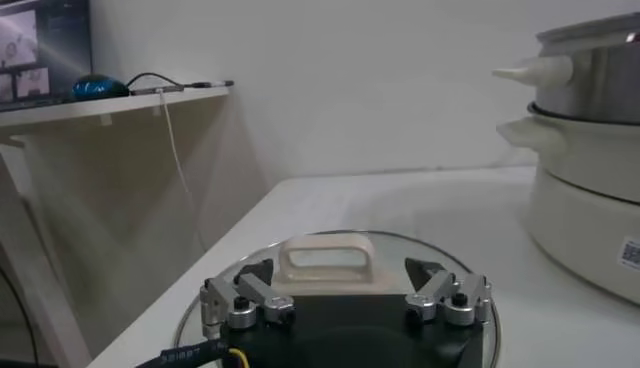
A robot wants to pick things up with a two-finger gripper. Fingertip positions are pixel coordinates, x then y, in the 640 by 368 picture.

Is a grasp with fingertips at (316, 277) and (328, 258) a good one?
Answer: Yes

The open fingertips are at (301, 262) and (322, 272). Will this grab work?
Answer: No

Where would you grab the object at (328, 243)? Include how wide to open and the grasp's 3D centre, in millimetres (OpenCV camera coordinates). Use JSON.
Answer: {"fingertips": [[322, 281], [333, 256]], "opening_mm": 42, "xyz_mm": [8, 74, 311]}

